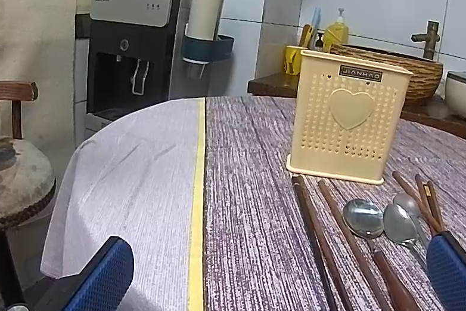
(1) Turned upside down by a half turn, would the image show the cream perforated utensil holder @ <350, 102> in its right half?
Solution: no
(2) Is a right pan the correct fix for the cream perforated utensil holder @ <350, 102> being off-centre?
Solution: yes
